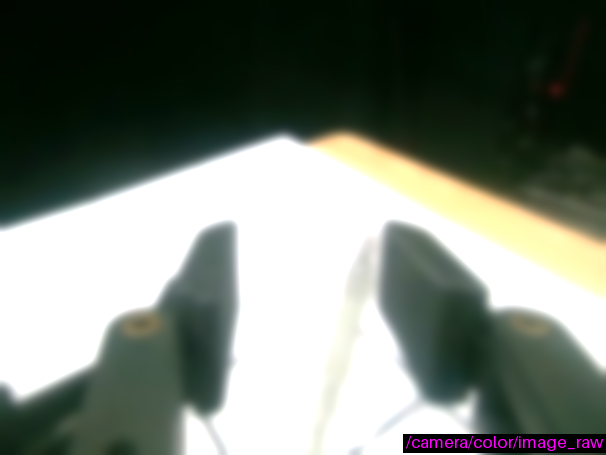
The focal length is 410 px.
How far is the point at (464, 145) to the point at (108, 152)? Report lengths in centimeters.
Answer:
Approximately 134.3 centimetres.
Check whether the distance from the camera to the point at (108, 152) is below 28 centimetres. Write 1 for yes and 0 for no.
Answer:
0
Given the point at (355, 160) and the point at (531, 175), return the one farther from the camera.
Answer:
The point at (531, 175).
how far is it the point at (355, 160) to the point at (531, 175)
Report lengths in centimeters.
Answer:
Approximately 165.2 centimetres.
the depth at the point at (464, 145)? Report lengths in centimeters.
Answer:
Approximately 160.6 centimetres.
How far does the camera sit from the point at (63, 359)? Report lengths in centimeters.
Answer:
Approximately 25.6 centimetres.
